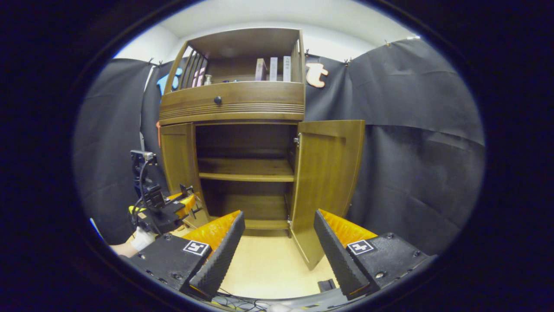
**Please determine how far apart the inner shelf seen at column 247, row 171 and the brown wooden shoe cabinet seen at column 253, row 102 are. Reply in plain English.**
The distance is about 31.1 centimetres.

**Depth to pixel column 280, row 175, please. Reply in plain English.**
Pixel column 280, row 175 sits about 53.7 centimetres away.

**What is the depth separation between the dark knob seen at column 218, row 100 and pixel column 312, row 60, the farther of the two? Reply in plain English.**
Around 49.1 centimetres deeper.

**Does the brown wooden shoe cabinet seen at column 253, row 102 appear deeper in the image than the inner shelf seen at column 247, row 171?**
No

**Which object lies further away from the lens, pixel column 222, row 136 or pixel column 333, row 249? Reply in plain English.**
Probably pixel column 222, row 136.

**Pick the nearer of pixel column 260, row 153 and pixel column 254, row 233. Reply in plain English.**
Pixel column 254, row 233 is closer.

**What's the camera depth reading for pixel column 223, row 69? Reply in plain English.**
About 67.6 centimetres.

